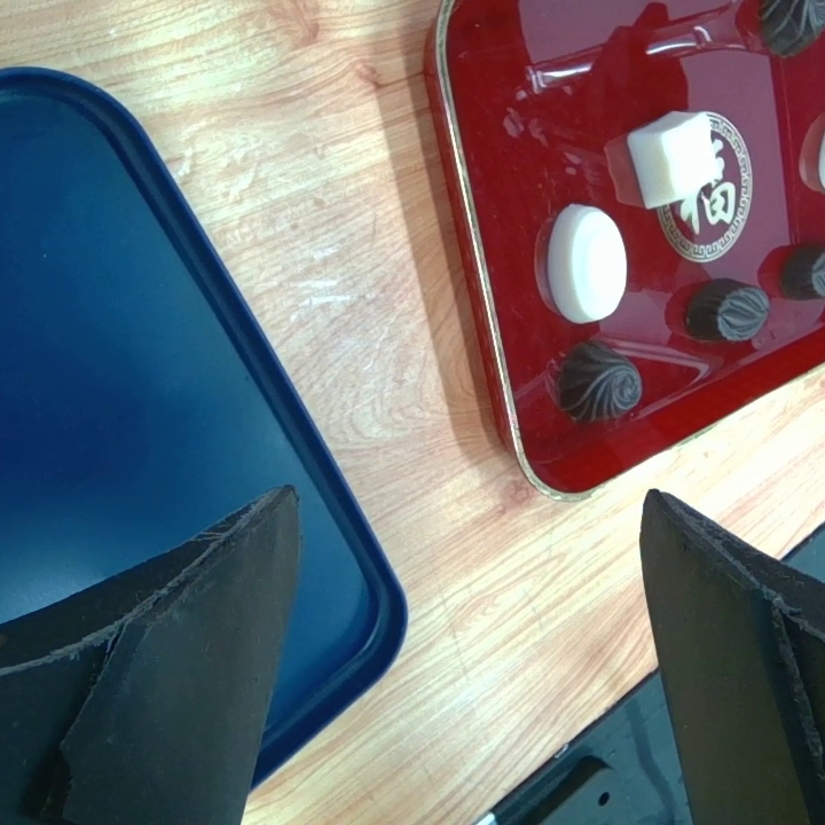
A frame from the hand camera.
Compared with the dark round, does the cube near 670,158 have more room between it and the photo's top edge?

no

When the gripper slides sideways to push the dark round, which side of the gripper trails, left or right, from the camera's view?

left

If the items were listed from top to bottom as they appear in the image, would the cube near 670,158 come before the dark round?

yes

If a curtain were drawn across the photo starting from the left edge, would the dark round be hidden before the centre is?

no

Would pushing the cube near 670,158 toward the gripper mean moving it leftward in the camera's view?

yes

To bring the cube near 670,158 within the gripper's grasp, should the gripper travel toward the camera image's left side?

no

